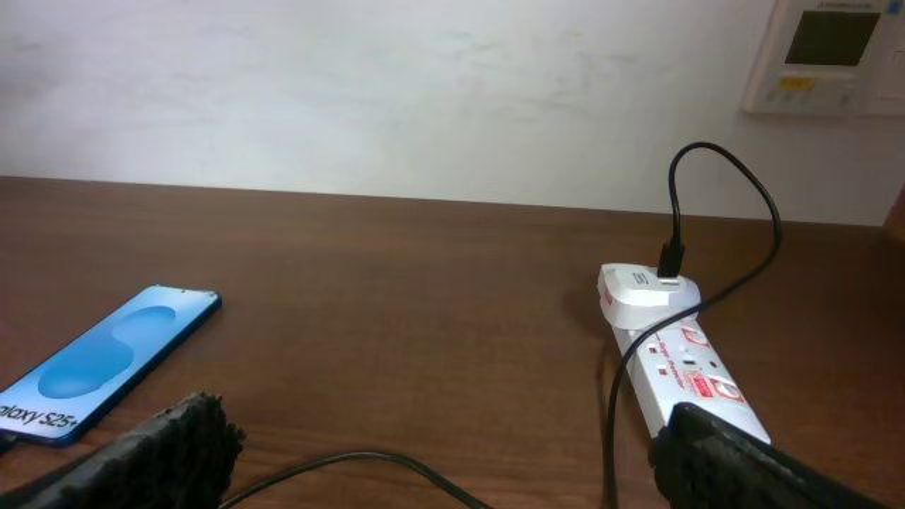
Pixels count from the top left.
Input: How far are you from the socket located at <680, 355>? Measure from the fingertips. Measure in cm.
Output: 29.3cm.
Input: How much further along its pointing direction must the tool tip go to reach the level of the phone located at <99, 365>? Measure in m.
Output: 0.188m.
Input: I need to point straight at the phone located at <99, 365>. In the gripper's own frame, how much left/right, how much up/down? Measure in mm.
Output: Left 250mm and down 137mm.
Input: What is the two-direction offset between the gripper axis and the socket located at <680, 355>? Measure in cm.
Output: Right 16.7cm and down 13.4cm.
